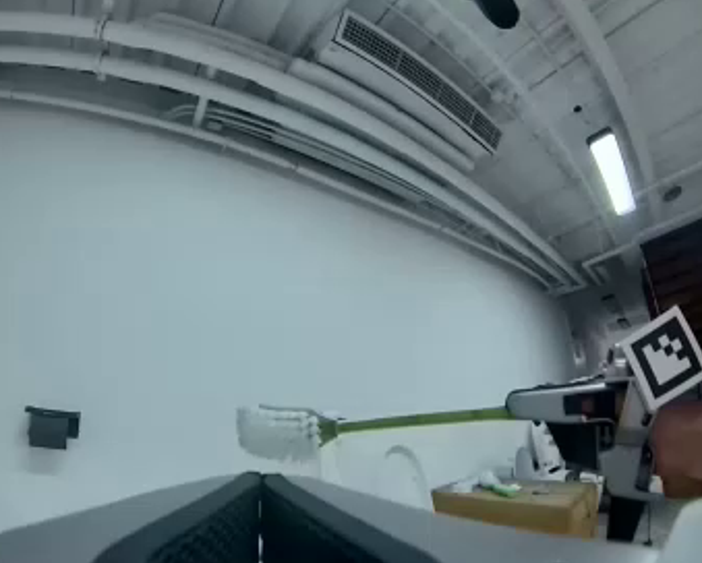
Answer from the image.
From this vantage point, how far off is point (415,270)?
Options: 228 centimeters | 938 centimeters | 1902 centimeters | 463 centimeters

228 centimeters

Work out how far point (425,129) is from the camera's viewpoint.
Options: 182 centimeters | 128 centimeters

182 centimeters

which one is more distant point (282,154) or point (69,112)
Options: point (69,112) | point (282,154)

point (282,154)

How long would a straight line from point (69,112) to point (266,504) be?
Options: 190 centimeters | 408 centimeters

190 centimeters

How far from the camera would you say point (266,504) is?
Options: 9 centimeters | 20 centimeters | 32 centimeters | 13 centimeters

9 centimeters

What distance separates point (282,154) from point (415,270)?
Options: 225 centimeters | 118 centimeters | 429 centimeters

118 centimeters

